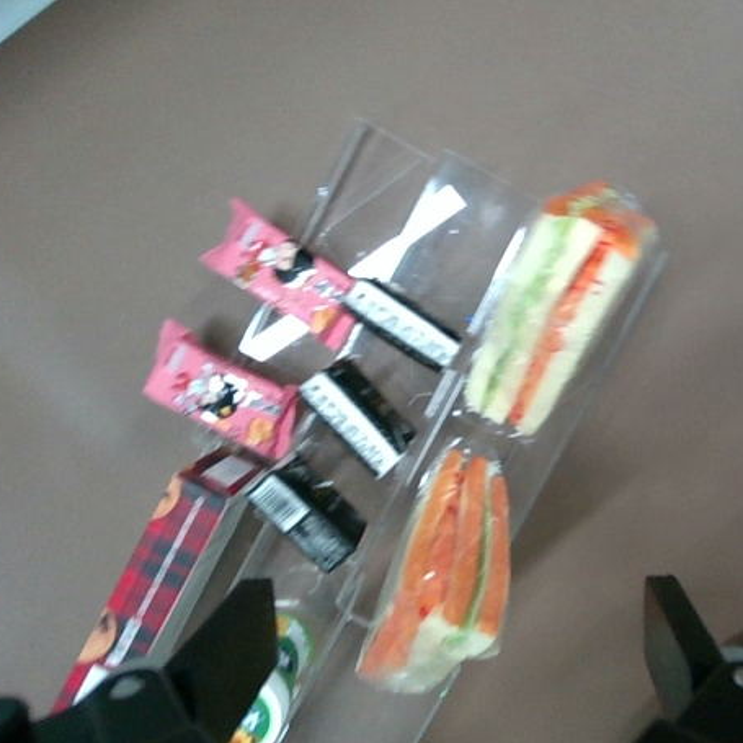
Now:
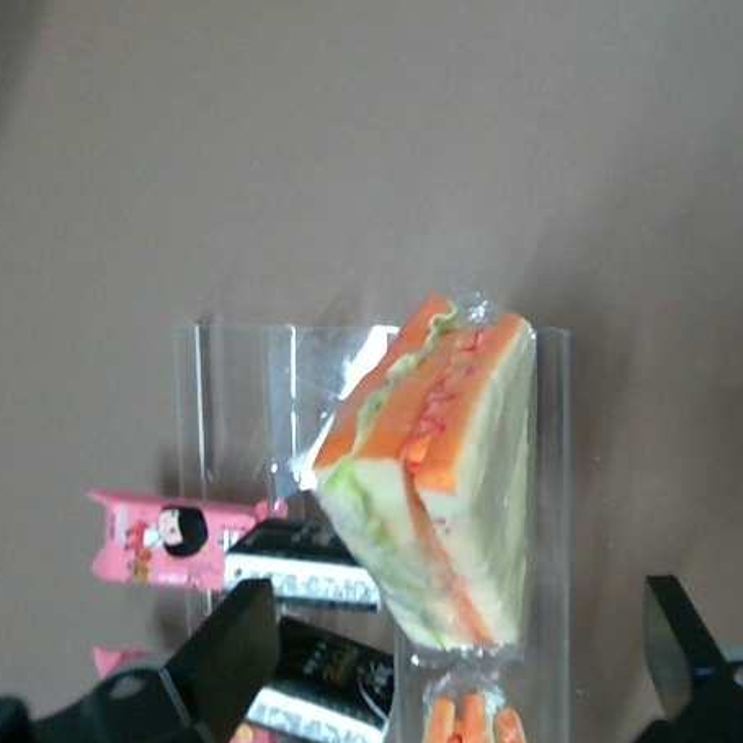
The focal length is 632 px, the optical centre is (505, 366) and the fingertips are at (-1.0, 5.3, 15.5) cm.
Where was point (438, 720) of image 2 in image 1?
[450, 462]
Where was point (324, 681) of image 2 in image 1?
[370, 406]
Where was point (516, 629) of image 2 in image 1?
[539, 423]
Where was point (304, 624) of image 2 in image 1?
[360, 371]
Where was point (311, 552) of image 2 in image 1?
[415, 311]
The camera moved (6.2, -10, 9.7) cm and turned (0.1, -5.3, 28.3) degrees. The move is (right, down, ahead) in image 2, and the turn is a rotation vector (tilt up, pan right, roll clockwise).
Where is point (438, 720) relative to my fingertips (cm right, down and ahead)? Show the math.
Match in image 1: (450, 462)
Lens distortion: small
Without the rotation = (450, 462) rotated by (-0.1, 5.3, -28.3) degrees = (559, 464)
Parallax in y = 464 - 720 = -256 px
Pixels from centre = 464 - 366 = 98 px
Depth = (focal length * move down - pixels from centre * move ahead) / parallax = (632 * (-10) - 98 * 9.7) / (-256) = (-6320 - 950.6) / (-256) = -7270.6 / (-256) = 28.4 cm
Right of the camera ~ -3.0 cm
Down from the camera ~ 16.1 cm
From the fingertips = (right, down, depth) - fingertips = (-3.0, 16.1, 28.4) - (-1.0, 5.3, 15.5) = (-2.0, 10.8, 12.9) cm
Would the fingertips close on that exact spot? no
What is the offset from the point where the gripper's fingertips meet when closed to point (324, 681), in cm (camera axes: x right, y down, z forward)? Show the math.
Match in image 1: (370, 406)
Lens distortion: small
Without the rotation = (370, 406) rotated by (-0.1, 5.3, -28.3) degrees = (462, 451)
Parallax in y = 451 - 681 = -230 px
Pixels from centre = 451 - 366 = 85 px
Depth = (focal length * move down - pixels from centre * move ahead) / parallax = (632 * (-10) - 85 * 9.7) / (-230) = (-6320 - 824.5) / (-230) = -7144.5 / (-230) = 31.1 cm
Right of the camera ~ -9.0 cm
Down from the camera ~ 15.7 cm
From the fingertips = (right, down, depth) - fingertips = (-9.0, 15.7, 31.1) - (-1.0, 5.3, 15.5) = (-8.0, 10.4, 15.6) cm
Would the fingertips close on that exact spot? no
